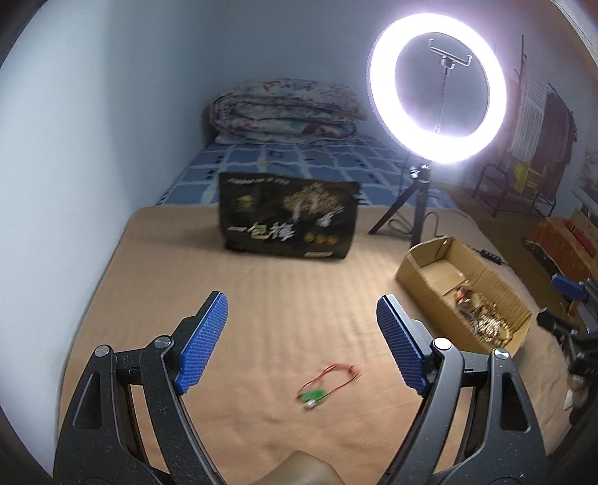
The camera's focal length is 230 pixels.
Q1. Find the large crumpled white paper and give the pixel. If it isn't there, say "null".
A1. null

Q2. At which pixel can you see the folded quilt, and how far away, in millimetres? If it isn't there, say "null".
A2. <283, 110>, 946 millimeters

